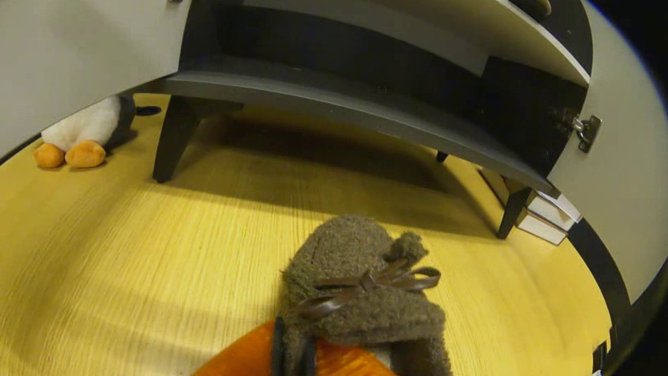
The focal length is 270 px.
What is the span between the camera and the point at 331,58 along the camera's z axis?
46.6 cm

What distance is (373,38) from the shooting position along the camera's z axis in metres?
0.439

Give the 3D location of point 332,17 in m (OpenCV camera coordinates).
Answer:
(0.011, -0.370, 0.404)

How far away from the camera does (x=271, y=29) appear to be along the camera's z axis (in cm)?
40.9

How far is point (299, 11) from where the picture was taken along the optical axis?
0.392m

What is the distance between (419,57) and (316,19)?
0.719 ft

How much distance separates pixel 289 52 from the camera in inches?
17.68

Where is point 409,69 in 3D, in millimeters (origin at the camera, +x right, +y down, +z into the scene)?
(162, -280, 483)

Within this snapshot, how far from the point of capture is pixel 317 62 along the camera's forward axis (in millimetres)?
469

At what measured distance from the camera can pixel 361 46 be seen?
0.452m

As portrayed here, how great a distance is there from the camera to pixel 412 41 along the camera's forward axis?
1.438 feet

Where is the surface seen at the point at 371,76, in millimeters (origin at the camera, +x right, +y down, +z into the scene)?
(82, -260, 493)

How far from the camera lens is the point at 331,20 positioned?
40.9cm
